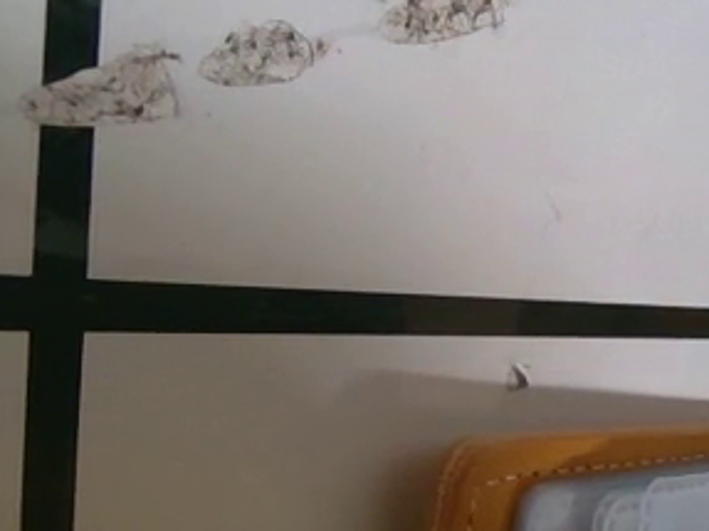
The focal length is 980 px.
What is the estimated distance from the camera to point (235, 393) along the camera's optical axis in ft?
0.274

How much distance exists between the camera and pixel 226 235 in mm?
82

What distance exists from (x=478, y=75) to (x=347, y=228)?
2.1 centimetres

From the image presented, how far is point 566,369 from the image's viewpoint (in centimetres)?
10.6

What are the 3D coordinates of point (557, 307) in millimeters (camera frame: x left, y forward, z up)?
(-22, 105, -5)

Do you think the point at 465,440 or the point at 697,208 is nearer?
the point at 465,440

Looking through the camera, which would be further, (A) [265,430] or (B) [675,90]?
(B) [675,90]

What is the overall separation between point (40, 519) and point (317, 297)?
29 millimetres

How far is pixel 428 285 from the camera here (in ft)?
0.310

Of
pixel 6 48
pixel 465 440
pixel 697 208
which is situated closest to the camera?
pixel 6 48

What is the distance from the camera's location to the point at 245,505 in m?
0.084

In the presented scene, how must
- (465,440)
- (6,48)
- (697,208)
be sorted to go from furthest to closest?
(697,208), (465,440), (6,48)

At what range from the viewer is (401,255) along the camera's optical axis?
0.303ft

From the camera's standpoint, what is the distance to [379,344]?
0.300 feet

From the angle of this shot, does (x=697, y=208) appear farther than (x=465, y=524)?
Yes

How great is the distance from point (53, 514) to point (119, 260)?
0.065 ft

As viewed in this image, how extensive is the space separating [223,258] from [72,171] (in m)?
0.014

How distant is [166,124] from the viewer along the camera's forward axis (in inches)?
3.10

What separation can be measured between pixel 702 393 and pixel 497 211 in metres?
0.044

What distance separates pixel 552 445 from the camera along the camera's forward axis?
0.097 meters

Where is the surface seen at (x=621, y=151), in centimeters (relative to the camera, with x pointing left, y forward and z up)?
(-3.0, 10.9, 1.3)

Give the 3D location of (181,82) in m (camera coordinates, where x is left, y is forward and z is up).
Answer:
(0.013, 0.079, 0.014)
